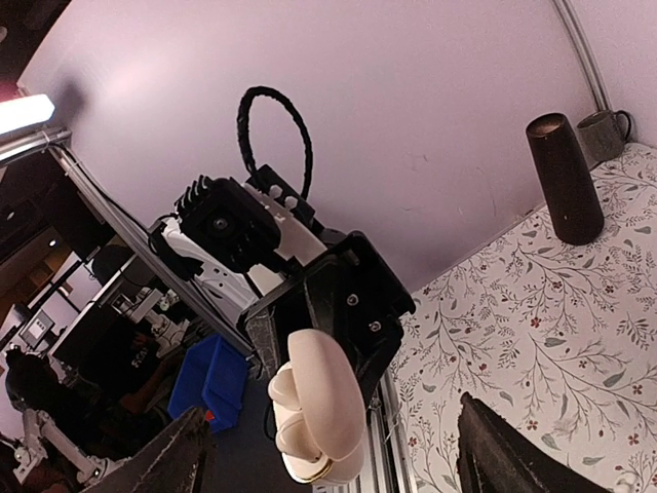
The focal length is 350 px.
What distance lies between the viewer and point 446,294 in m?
0.633

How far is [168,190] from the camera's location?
2.174ft

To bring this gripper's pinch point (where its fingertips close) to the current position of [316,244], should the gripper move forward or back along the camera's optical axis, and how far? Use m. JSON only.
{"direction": "forward", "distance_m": 0.122}

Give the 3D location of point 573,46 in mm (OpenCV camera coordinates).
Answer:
(517, -421, 536)

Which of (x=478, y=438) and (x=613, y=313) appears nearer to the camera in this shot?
(x=478, y=438)

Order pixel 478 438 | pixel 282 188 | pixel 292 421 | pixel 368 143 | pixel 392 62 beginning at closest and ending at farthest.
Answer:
pixel 478 438, pixel 292 421, pixel 282 188, pixel 392 62, pixel 368 143

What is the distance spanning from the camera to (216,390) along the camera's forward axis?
0.693 m

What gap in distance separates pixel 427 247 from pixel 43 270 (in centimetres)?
504.1

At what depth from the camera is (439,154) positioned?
64.9cm

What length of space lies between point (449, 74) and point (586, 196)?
0.331m

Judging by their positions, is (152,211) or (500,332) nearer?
(500,332)

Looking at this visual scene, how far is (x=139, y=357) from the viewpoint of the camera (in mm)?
1490

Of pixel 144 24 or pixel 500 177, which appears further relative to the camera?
pixel 500 177

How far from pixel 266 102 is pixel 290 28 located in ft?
0.473

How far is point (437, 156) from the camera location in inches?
25.66

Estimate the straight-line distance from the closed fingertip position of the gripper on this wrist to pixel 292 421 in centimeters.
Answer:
2.4

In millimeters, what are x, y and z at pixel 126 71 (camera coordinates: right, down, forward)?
(-396, -338, 547)

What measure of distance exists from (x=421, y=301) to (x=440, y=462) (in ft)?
1.093

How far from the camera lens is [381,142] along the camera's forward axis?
0.637 m

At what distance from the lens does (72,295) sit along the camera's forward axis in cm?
309.9

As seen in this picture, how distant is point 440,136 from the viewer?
24.91 inches

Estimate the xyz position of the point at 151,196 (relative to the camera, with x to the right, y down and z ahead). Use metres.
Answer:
(-0.374, -0.101, 0.667)

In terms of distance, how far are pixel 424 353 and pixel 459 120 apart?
43.8 centimetres

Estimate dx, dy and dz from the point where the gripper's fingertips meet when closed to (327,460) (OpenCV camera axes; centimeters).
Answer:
(-0.2, 1.8, 0.6)

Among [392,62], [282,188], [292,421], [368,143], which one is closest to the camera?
[292,421]

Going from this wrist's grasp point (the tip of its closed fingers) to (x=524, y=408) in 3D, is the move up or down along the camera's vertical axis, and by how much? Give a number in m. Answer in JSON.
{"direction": "down", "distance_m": 0.157}

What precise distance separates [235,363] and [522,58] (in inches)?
36.67
